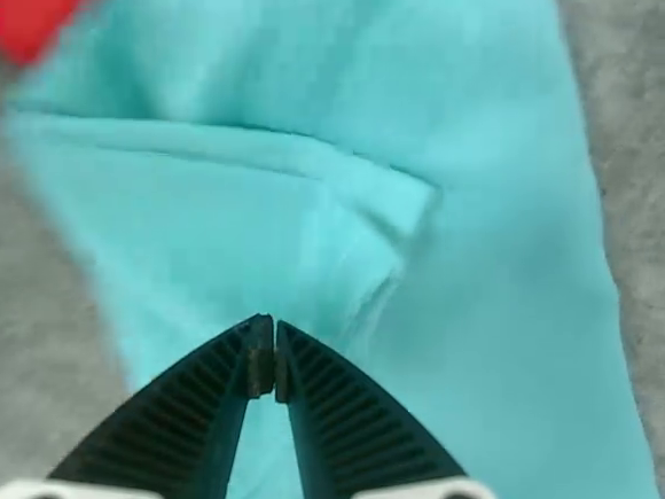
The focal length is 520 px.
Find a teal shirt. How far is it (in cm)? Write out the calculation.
Pixel: (482, 201)
Opposite edges: (69, 246), (603, 246)
Size in the image = 603 − 69 = 534 px
Physical size ≈ 14.9 cm
Depth = focal length × physical size ÷ size in the image = 520 × 14.9 ÷ 534 = 14.5 cm
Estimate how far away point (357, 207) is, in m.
0.133
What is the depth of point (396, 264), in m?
0.139
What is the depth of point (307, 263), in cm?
14.0
